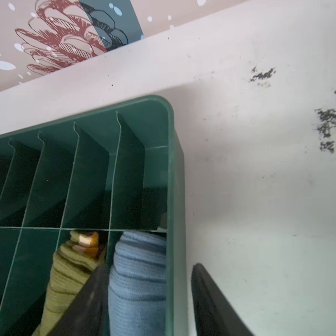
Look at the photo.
[request] hand lined up w/ the small blue-grey sock roll @ 136,276 to within 1.9 cm? (Y/N)
[reply] N
[request] how far forward must the claw go to be level with the socks @ 68,276
Report lengths in centimeters. Number only.
[reply] 3.5
[request] What's the distance to the small blue-grey sock roll @ 136,276 from the camera position, in centimeters? Number only.
[reply] 13.9
[request] Is the robot's tool lined up with the socks @ 68,276, allowing 4 cm of error? (Y/N)
[reply] N
